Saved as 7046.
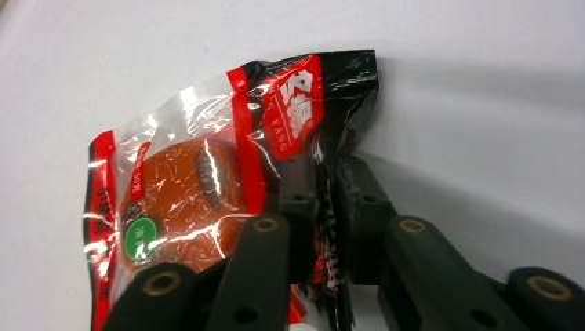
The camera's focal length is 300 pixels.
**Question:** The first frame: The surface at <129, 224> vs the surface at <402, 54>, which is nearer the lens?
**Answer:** That would be the surface at <129, 224>.

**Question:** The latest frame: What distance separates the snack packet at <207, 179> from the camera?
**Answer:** Approximately 9.3 cm.

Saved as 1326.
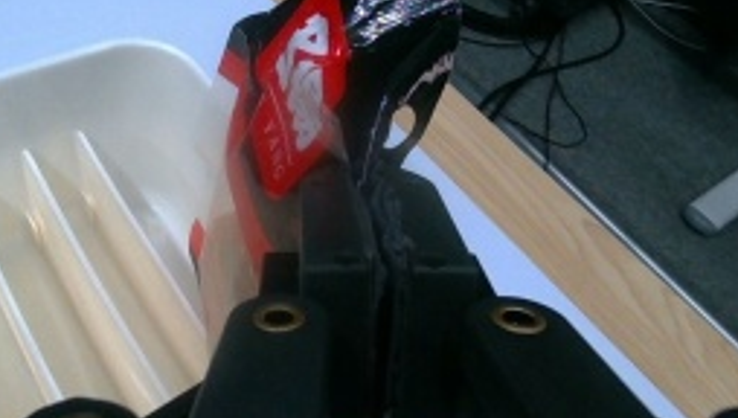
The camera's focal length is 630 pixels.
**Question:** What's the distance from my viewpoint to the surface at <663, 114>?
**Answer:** 153.6 cm.

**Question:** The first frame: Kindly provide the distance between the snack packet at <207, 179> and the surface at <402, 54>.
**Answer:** Approximately 9.1 cm.

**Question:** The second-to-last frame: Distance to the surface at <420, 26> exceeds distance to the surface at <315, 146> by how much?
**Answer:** 2.5 cm, approximately.

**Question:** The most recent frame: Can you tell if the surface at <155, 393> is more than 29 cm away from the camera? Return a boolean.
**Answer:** false

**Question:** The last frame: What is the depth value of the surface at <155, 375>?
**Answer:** Depth: 23.1 cm.

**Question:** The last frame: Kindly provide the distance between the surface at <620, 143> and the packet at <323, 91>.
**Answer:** Around 144.3 cm, point to point.

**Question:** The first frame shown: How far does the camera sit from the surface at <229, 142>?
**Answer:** About 9.7 cm.

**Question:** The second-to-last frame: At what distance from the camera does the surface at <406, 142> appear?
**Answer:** 11.2 cm or so.

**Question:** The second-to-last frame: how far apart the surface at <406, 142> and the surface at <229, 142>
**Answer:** Straight line: 6.5 cm.

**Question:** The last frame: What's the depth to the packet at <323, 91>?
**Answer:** Roughly 10.9 cm from the viewpoint.

